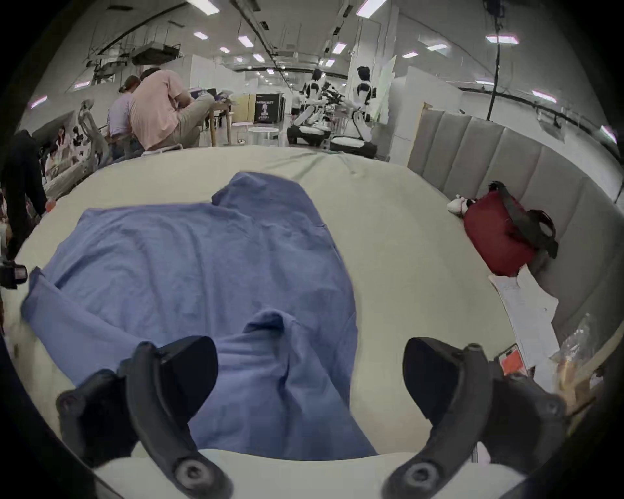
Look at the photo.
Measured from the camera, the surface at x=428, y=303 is 22.0 centimetres away.
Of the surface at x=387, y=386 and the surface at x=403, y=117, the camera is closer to the surface at x=387, y=386.
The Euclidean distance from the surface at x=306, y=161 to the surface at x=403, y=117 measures 255.7 centimetres.
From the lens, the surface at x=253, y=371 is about 13.8 centimetres away.
